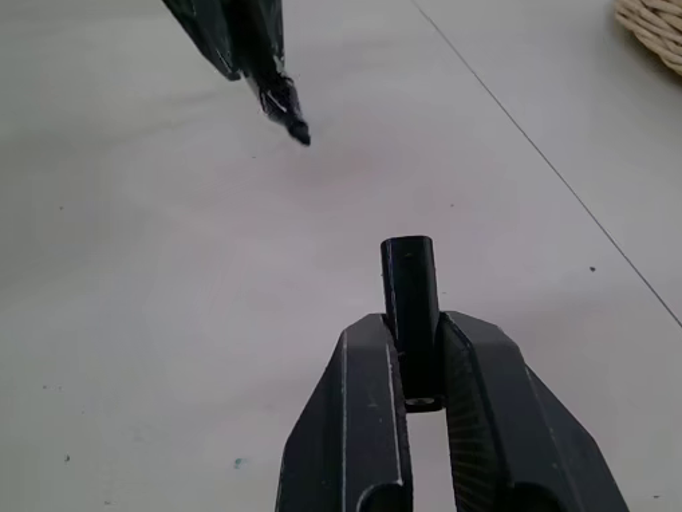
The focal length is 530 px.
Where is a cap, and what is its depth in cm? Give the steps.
Location: (412, 288)
Edges: (405, 236), (422, 411)
Apparent size = sqrt((422 - 405)^2 + (411 - 236)^2) = 176 px
Real size: about 3.4 cm
Depth = focal length * real size / apparent size = 530 * 3.4 / 176 = 10.2 cm
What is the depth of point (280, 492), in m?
0.063
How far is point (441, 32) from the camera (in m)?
0.383
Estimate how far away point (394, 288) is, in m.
0.101
